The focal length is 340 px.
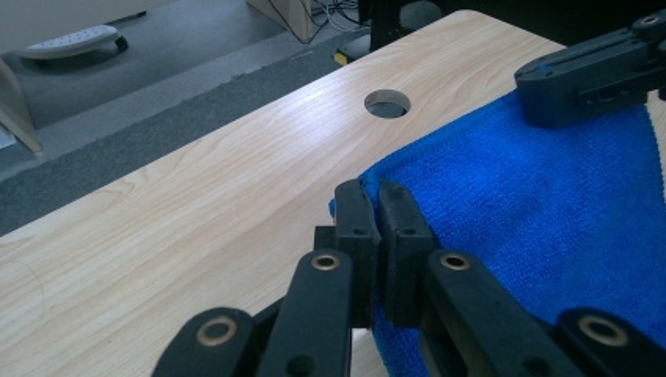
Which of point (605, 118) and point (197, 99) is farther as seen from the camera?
point (197, 99)

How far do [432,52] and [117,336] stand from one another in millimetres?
428

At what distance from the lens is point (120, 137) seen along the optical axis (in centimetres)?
119.3

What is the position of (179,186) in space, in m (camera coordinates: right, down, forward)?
(-0.136, -0.002, 0.300)

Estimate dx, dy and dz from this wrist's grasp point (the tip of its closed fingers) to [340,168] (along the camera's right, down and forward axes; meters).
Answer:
(-0.004, -0.025, 0.195)

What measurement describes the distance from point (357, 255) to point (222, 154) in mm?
273

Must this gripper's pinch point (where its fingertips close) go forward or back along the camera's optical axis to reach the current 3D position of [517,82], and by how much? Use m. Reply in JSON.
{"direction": "forward", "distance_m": 0.019}

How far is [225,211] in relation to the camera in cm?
28.2

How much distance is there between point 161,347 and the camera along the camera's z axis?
8.58 inches

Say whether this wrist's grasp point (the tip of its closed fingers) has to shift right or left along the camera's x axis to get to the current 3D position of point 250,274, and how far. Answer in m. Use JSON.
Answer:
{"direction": "left", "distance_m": 0.070}

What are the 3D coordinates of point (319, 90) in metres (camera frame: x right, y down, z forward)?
(-0.016, -0.110, 0.382)

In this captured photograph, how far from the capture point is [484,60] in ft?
1.344

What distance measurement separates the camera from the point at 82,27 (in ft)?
3.464

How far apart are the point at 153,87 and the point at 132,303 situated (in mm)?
1367

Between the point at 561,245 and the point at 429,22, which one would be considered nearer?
the point at 561,245

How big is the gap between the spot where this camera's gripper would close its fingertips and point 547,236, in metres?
0.076

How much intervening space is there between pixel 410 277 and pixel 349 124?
0.920ft

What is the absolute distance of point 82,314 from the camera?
0.232 metres

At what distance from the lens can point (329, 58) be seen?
57.88 inches

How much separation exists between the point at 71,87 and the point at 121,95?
0.795ft

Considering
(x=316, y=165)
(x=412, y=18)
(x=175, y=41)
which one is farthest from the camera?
(x=175, y=41)

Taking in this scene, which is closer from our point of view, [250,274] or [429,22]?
[250,274]

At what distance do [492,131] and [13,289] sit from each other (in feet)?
1.076

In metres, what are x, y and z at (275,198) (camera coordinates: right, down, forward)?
(-0.049, 0.009, 0.289)

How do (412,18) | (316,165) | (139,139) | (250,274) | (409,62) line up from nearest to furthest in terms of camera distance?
(250,274) < (316,165) < (409,62) < (139,139) < (412,18)

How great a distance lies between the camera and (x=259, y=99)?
1301mm

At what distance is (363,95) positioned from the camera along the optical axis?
1.227 feet
